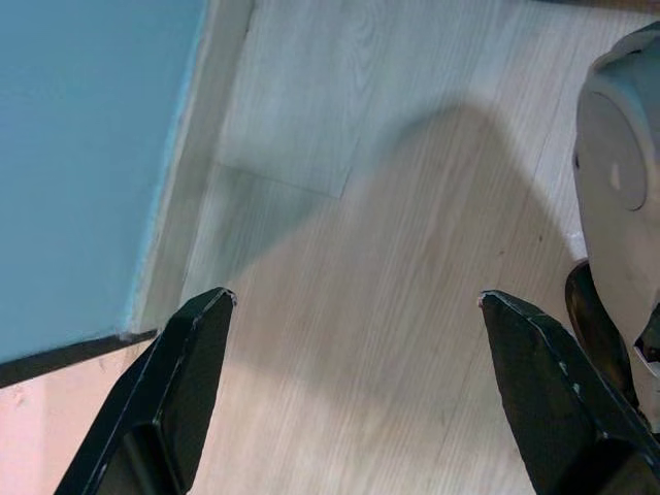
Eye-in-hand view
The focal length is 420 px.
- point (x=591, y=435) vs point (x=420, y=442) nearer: point (x=591, y=435)
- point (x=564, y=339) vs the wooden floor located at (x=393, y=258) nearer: point (x=564, y=339)
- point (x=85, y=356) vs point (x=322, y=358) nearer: point (x=85, y=356)
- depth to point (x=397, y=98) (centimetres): 53
